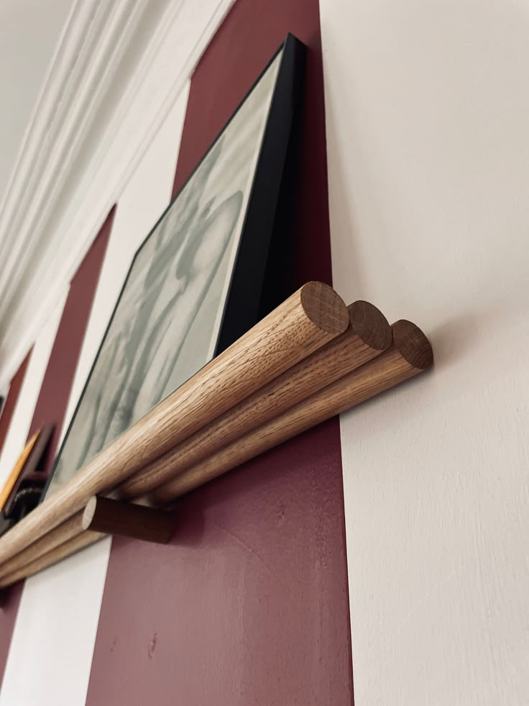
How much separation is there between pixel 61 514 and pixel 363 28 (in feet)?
2.17

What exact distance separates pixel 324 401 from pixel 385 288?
109 millimetres

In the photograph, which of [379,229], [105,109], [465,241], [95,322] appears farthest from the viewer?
[105,109]

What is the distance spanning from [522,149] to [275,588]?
37cm

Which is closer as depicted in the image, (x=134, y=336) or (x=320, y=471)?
(x=320, y=471)

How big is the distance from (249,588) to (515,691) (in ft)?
0.82

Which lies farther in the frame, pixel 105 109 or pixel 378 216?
pixel 105 109

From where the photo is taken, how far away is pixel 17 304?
2477 mm

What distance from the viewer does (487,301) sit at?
37 centimetres

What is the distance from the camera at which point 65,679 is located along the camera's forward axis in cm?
77

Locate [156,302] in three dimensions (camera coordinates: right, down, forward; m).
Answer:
(-0.15, -0.07, 0.82)

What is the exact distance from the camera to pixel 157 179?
4.02ft

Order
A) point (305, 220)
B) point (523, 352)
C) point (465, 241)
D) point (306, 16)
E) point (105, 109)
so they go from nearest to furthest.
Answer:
1. point (523, 352)
2. point (465, 241)
3. point (305, 220)
4. point (306, 16)
5. point (105, 109)

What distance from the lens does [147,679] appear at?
58 cm

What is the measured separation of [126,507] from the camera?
2.02 ft

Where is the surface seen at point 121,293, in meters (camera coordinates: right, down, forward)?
(-0.26, -0.11, 1.04)

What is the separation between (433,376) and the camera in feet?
1.28

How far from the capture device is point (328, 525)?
0.43 metres

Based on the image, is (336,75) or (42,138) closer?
(336,75)

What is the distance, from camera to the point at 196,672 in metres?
0.51

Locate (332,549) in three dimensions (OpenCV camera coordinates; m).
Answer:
(0.05, 0.14, 0.42)

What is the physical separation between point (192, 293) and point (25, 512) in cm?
63

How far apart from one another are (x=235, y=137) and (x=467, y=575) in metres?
0.63
